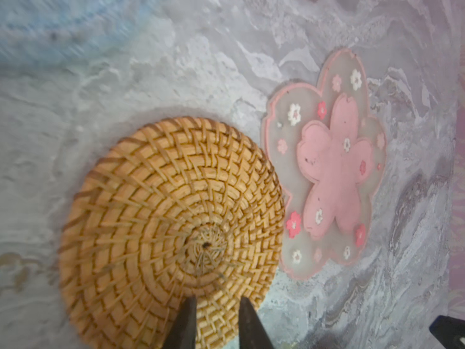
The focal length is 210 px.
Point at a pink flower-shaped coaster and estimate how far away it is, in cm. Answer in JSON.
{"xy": [324, 139], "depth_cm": 14.7}
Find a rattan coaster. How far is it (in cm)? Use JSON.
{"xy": [174, 226], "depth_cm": 9.0}
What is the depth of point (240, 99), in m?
0.108
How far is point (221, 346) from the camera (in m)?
0.110
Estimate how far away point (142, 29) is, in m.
0.082
